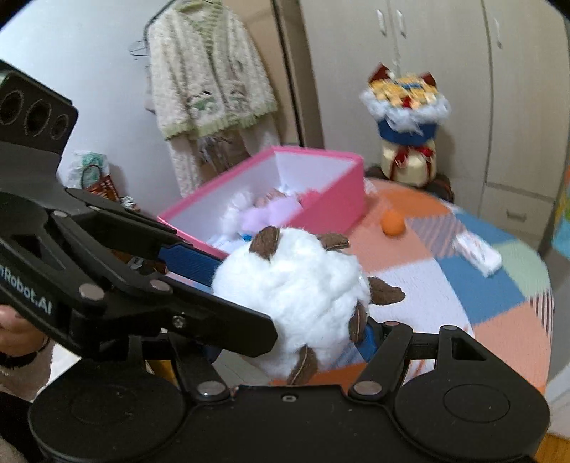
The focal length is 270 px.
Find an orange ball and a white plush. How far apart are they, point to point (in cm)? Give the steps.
Orange ball: at (392, 222), depth ≈ 39.8 cm
White plush: at (309, 288), depth ≈ 10.2 cm
Offset in the image plane ≈ 16.9 cm
Depth offset = 39.8 − 10.2 = 29.6 cm
Distance = √(offset in the image plane² + depth offset²) = √(16.9² + 29.6²) = 34.1 cm
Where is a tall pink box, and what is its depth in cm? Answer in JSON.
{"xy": [343, 199], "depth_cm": 39.0}
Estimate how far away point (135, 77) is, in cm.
112.4
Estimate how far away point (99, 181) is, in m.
1.126
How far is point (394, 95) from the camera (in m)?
0.610
